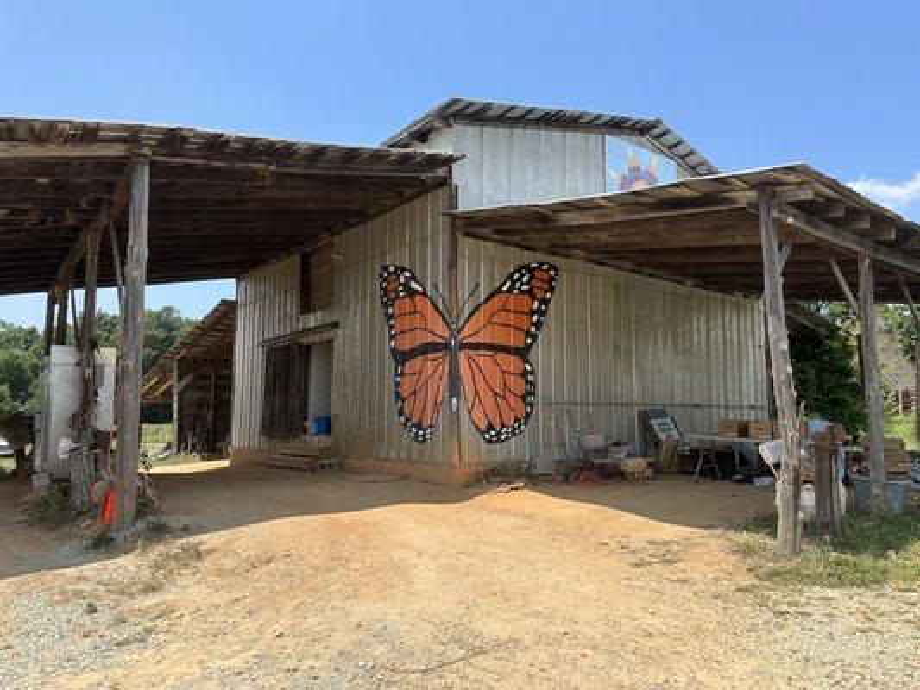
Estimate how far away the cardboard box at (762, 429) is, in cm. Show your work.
Edges: (748, 430), (774, 430)
True span ≈ 35.0 cm
Span in the image = 774 − 748 = 26 px
Focal length ≈ 720 px
Distance = focal length × true span / span in the image = 720 × 35.0 / 26 = 969.2 cm
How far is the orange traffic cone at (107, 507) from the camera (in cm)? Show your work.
Edges: (109, 487), (105, 527)
True span ≈ 35.7 cm
Span in the image = √((109 − 105)² + (527 − 487)²) = 40 px
Distance = focal length × true span / span in the image = 720 × 35.7 / 40 = 642.6 cm
